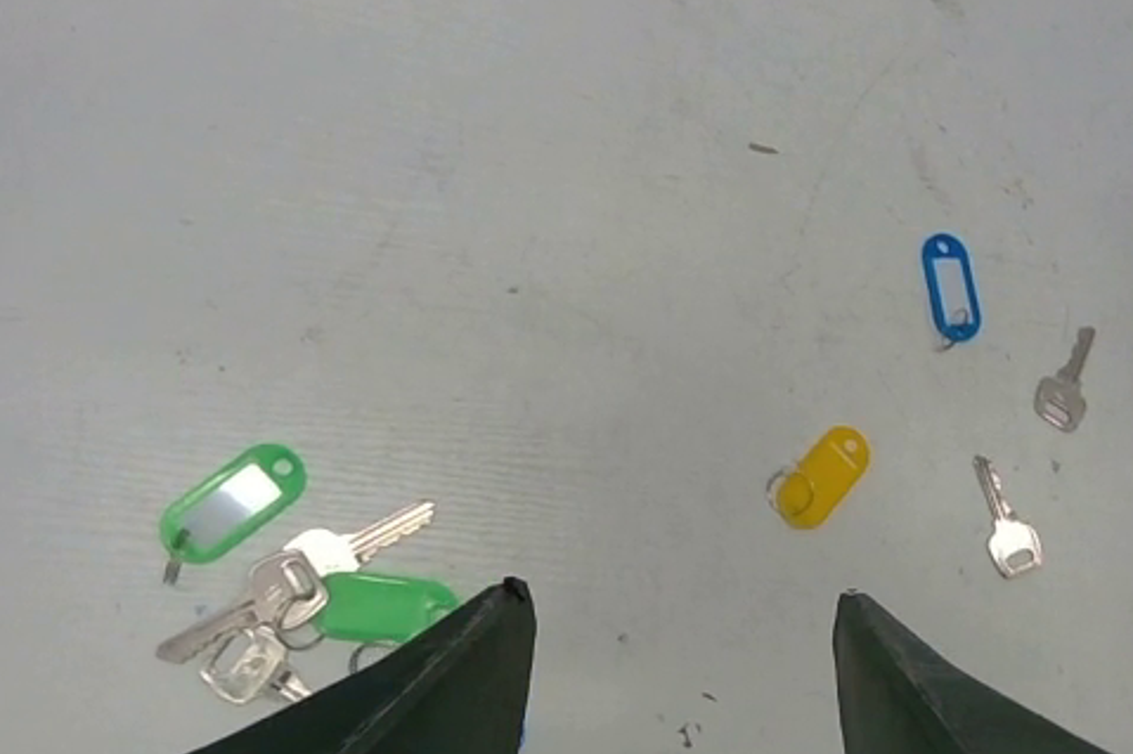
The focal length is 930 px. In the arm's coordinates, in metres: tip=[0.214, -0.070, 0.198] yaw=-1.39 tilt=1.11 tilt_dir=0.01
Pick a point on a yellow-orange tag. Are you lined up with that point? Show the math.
Yellow-orange tag: pixel (817, 485)
Where the gripper would land if it went straight down: (525, 647)
Offset right in the image ≈ 0.111 m
Offset up in the image ≈ 0.065 m
Image right, in the arm's axes = (cos(yaw), sin(yaw)) = (cos(-1.39), sin(-1.39)) = (0.180, -0.984)
Image up, in the arm's axes = (-sin(yaw), cos(yaw)) = (0.984, 0.180)
Move = offset right * image right + offset up * image up = 0.111 * (0.180, -0.984) + 0.065 * (0.984, 0.180) = (0.084, -0.098) m
Target = tip + move = (0.214, -0.070) + (0.084, -0.098) = (0.298, -0.168) m
Distance to move = sqrt(0.084^2 + (-0.098)^2) = 0.129 m
Lined up (within 0.02 m)? 0.129 >= 0.02, so no
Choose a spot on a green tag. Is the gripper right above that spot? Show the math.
Green tag: pixel (223, 509)
Where the gripper would land if it went straight down: (525, 647)
Offset right in the image ≈ -0.100 m
Offset up in the image ≈ 0.042 m
Image right, in the arm's axes = (cos(yaw), sin(yaw)) = (cos(-1.39), sin(-1.39)) = (0.180, -0.984)
Image up, in the arm's axes = (-sin(yaw), cos(yaw)) = (0.984, 0.180)
Move = offset right * image right + offset up * image up = -0.100 * (0.180, -0.984) + 0.042 * (0.984, 0.180) = (0.023, 0.106) m
Target = tip + move = (0.214, -0.070) + (0.023, 0.106) = (0.237, 0.036) m
Distance to move = sqrt(0.023^2 + 0.106^2) = 0.108 m
Lined up (within 0.02 m)? 0.108 >= 0.02, so no
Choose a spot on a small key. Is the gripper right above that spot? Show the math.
Small key: pixel (1011, 544)
Where the gripper would land if it went straight down: (525, 647)
Offset right in the image ≈ 0.200 m
Offset up in the image ≈ 0.047 m
Image right, in the arm's axes = (cos(yaw), sin(yaw)) = (cos(-1.39), sin(-1.39)) = (0.180, -0.984)
Image up, in the arm's axes = (-sin(yaw), cos(yaw)) = (0.984, 0.180)
Move = offset right * image right + offset up * image up = 0.200 * (0.180, -0.984) + 0.047 * (0.984, 0.180) = (0.082, -0.188) m
Target = tip + move = (0.214, -0.070) + (0.082, -0.188) = (0.296, -0.258) m
Distance to move = sqrt(0.082^2 + (-0.188)^2) = 0.205 m
Lined up (within 0.02 m)? 0.205 >= 0.02, so no
